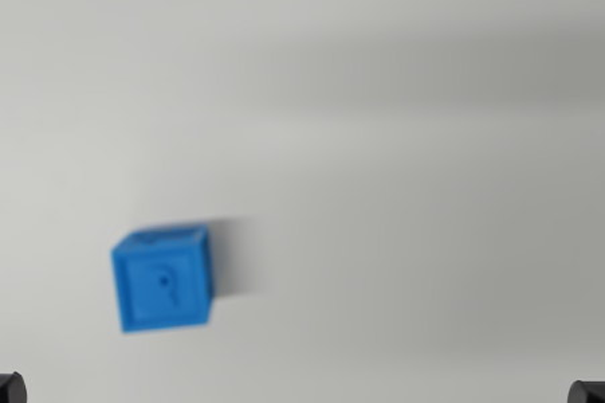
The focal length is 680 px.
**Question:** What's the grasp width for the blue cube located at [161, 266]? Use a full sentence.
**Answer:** The blue cube located at [161, 266] measures 56 mm across.

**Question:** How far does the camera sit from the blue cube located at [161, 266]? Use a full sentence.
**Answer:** The blue cube located at [161, 266] is at a depth of 414 mm.

